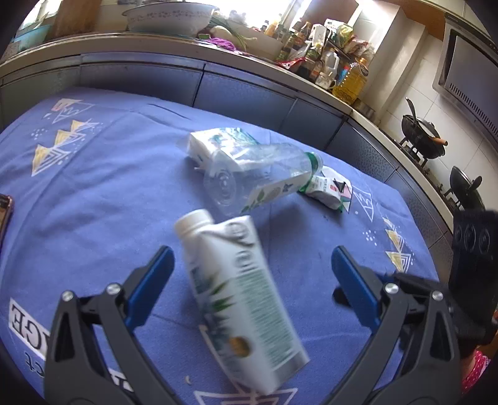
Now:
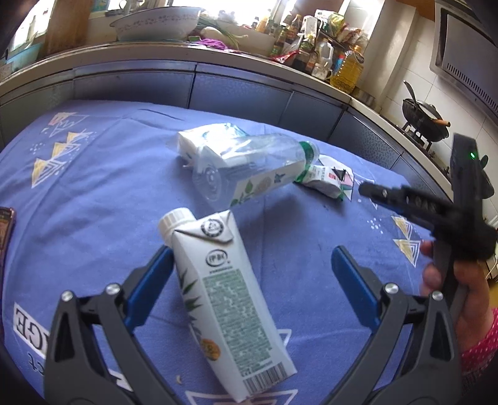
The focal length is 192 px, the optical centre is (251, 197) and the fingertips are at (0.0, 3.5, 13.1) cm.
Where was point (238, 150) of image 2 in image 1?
[252, 158]
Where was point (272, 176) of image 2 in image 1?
[281, 186]
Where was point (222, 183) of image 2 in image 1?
[237, 189]
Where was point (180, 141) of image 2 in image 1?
[191, 142]
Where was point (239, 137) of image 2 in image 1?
[251, 145]
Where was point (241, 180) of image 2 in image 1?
[255, 188]
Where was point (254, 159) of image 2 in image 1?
[267, 169]
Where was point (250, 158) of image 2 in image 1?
[264, 167]
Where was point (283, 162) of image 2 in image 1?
[292, 173]
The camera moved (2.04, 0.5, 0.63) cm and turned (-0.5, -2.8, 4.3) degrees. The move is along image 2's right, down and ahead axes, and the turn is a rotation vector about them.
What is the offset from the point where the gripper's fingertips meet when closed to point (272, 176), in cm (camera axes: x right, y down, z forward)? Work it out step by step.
Same point in image 1: (281, 186)
Lens distortion: small
With the camera's turn undone = (281, 186) rotated by (0.5, 2.8, -4.3) degrees = (290, 182)
Parallax in x = 290 - 272 = 18 px
Pixels from centre = 290 - 251 = 39 px
Depth = (focal length * move right - pixels from centre * move ahead) / parallax = (192 * 2.04 - 39 * 0.63) / 18 = (391.68 - 24.57) / 18 = 367.11 / 18 = 20.4 cm
Right of the camera = (x - centre x) * depth / focal length = (272 - 251) * 20.4 / 192 = 2.2 cm
Down from the camera = (y - centre y) * depth / focal length = (176 - 197) * 20.4 / 192 = -2.2 cm
Offset = (right, down, depth) - fingertips = (2.2, -2.2, 20.4) - (0.0, 3.5, 13.1) = (2.2, -5.7, 7.3) cm
If I closed now, would that point be between the fingertips? no
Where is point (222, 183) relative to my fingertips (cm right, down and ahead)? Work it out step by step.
Same point in image 1: (237, 189)
Lens distortion: small
With the camera's turn undone = (237, 189) rotated by (0.5, 2.8, -4.3) degrees = (246, 188)
Parallax in x = 246 - 222 = 24 px
Pixels from centre = 246 - 251 = -5 px
Depth = (focal length * move right - pixels from centre * move ahead) / parallax = (192 * 2.04 - (-5) * 0.63) / 24 = (391.68 - (-3.15)) / 24 = 394.83 / 24 = 16.5 cm
Right of the camera = (x - centre x) * depth / focal length = (222 - 251) * 16.5 / 192 = -2.5 cm
Down from the camera = (y - centre y) * depth / focal length = (183 - 197) * 16.5 / 192 = -1.2 cm
Offset = (right, down, depth) - fingertips = (-2.5, -1.2, 16.5) - (0.0, 3.5, 13.1) = (-2.5, -4.7, 3.4) cm
If I closed now, would that point be between the fingertips? no
